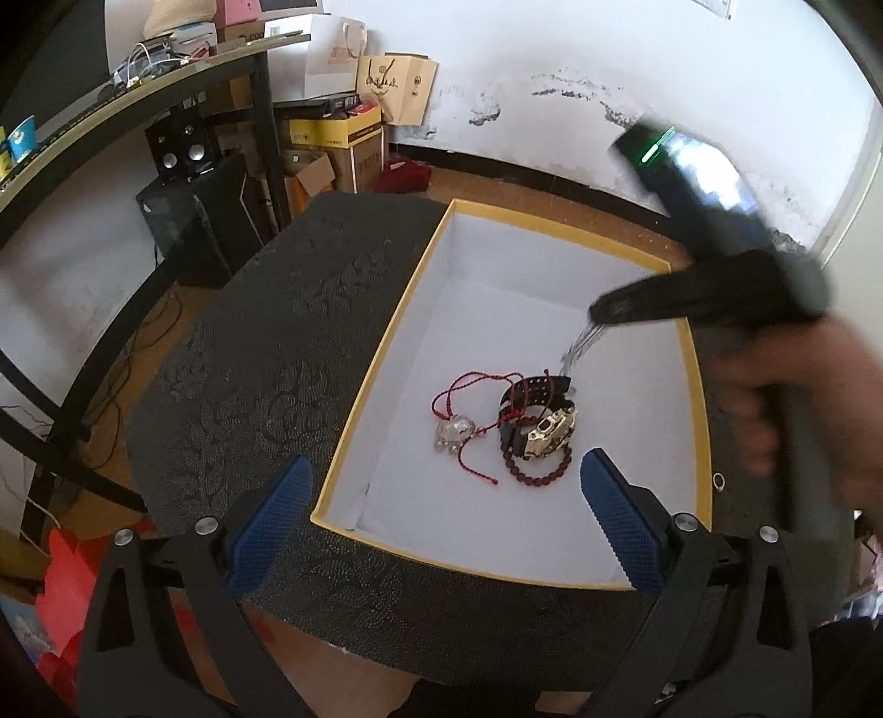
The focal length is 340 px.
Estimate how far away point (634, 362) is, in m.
0.338
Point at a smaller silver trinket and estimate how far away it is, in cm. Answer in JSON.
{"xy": [452, 434], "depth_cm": 28.4}
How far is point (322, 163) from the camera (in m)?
0.962
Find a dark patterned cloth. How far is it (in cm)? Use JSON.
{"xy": [262, 382], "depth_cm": 30.3}
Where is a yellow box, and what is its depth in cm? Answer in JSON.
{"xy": [323, 133], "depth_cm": 96.6}
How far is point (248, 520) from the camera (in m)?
0.068
